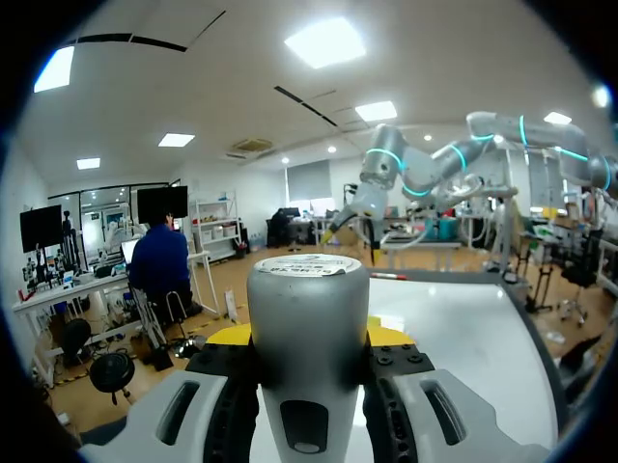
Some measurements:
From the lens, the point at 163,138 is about 247.0 centimeters away.
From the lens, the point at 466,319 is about 38.6 centimeters away.
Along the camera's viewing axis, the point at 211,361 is 6.5 centimeters out.
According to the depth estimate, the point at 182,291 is 126.0 centimeters from the camera.
